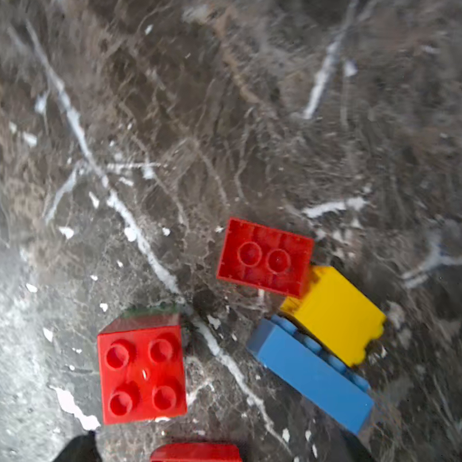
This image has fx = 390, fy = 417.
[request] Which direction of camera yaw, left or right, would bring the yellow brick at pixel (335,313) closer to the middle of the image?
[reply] right
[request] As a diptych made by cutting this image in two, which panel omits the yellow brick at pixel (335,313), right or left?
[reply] left
